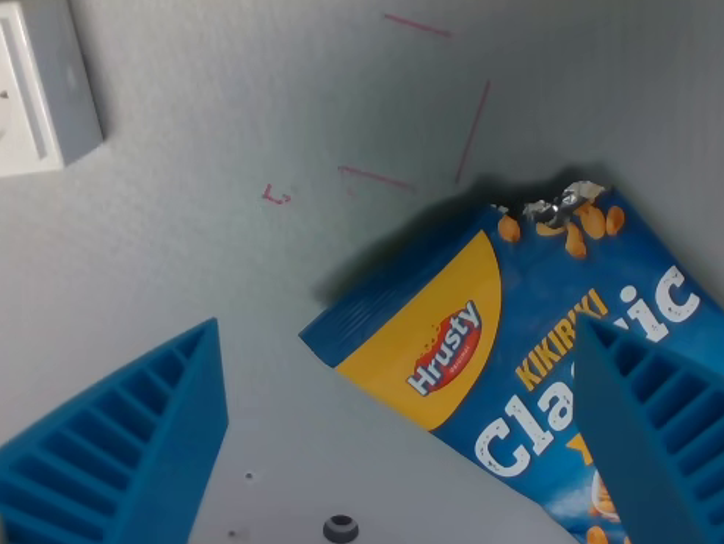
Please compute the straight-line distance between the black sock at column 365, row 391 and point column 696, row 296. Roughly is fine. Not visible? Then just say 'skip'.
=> skip
How far off is point column 423, row 425 from whoever took this picture? Roughly is fine.
=> From the viewpoint of this photo, point column 423, row 425 is 39 cm away.
Quick check: how far is point column 248, row 235 from the grey table at column 282, row 90? Roughly is fine. Not visible? Then just say 'skip'.
=> The grey table at column 282, row 90 lies at a distance from point column 248, row 235 of about 7 cm.
